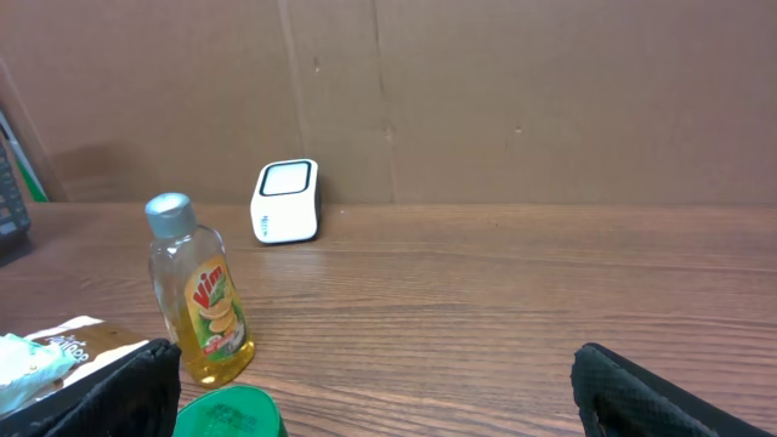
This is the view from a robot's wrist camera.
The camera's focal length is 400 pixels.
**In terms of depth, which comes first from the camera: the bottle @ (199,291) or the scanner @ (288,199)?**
bottle

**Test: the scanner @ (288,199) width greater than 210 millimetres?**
no

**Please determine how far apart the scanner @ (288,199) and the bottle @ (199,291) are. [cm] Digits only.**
25.7

